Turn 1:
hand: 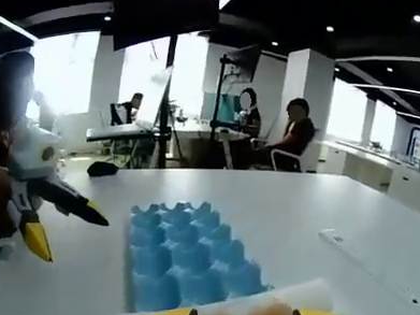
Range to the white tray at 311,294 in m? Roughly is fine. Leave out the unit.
0.2
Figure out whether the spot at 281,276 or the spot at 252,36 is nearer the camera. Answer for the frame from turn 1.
spot at 281,276
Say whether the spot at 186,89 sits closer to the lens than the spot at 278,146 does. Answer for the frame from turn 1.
No.
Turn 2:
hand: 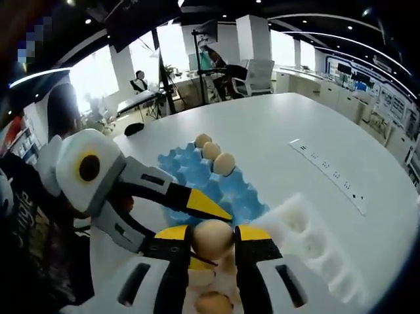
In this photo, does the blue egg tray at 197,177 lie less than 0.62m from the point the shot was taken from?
Yes.
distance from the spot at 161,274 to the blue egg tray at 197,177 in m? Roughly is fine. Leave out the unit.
0.2
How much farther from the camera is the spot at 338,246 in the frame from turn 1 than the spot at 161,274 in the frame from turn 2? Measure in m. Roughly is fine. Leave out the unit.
0.3
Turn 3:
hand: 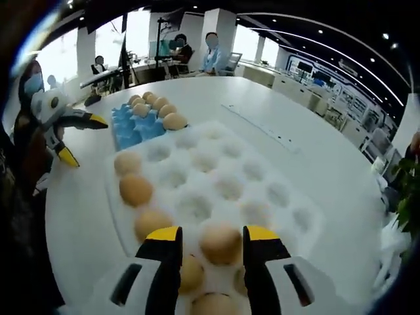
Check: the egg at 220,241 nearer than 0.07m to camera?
No.
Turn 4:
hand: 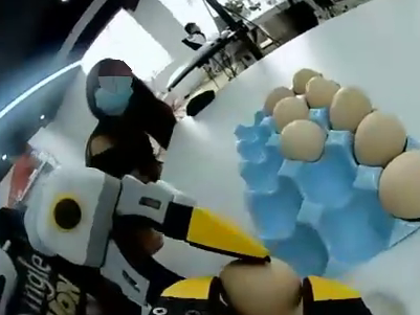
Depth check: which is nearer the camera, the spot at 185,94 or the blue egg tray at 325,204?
blue egg tray at 325,204
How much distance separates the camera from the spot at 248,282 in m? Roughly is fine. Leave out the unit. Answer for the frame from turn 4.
0.1
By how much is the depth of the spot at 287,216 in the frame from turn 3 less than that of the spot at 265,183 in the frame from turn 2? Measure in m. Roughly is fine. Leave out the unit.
0.1
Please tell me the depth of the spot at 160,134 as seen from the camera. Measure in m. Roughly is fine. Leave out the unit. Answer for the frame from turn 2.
0.5
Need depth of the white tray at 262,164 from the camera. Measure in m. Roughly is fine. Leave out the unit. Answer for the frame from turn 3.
0.2
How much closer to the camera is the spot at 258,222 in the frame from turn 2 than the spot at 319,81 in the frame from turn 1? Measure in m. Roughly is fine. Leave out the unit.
3.8
